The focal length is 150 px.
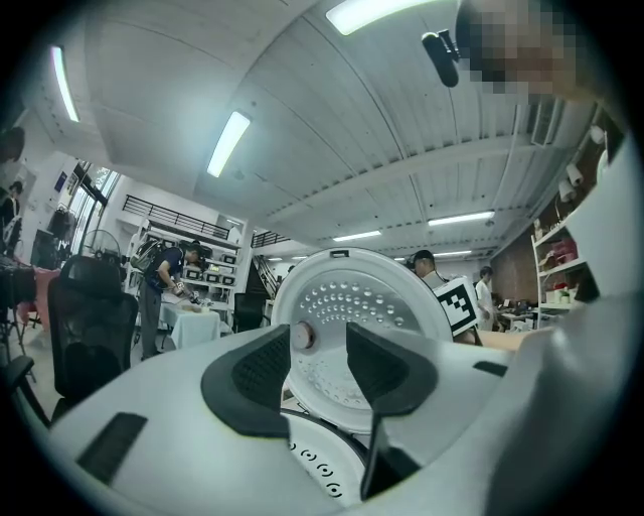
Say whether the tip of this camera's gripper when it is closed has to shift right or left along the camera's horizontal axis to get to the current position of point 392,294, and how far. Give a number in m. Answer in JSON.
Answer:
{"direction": "right", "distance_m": 0.073}

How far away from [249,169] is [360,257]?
267.8cm

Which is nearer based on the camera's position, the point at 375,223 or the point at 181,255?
the point at 181,255

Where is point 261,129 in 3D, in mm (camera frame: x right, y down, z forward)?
(-701, -1468, 1453)

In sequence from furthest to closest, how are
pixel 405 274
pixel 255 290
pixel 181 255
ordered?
1. pixel 255 290
2. pixel 181 255
3. pixel 405 274

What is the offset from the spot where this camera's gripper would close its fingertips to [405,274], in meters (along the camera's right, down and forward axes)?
(0.080, -0.031, 0.034)

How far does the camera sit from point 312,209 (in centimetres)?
322.5

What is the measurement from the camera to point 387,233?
3922 mm

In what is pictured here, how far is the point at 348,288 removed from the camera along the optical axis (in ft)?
0.64

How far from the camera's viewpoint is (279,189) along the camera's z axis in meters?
2.68

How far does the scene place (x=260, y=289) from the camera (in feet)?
20.15

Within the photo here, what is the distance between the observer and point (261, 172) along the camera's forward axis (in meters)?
2.23

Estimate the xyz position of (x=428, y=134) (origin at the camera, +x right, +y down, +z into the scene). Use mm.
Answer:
(1229, -1342, 1246)

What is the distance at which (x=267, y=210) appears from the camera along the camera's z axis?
3.49 m

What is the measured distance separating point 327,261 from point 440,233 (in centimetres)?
465.1

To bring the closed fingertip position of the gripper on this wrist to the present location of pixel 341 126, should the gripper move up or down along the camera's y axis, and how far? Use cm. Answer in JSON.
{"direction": "up", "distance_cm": 145.5}

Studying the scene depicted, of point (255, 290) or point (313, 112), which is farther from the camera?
point (255, 290)

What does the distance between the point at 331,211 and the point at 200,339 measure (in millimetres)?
3215

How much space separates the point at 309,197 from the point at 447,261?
5.23 metres

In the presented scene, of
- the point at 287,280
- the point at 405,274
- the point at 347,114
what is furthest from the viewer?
the point at 347,114

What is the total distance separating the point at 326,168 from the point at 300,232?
8.854 ft

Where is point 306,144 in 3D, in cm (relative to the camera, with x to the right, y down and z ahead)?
(-17.1, -136.5, 168.4)

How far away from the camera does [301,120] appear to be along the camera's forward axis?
1.35 metres

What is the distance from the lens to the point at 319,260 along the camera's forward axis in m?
0.22

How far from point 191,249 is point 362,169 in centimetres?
307.9

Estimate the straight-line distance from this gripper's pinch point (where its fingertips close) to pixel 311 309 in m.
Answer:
0.13

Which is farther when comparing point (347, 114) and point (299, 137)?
point (299, 137)
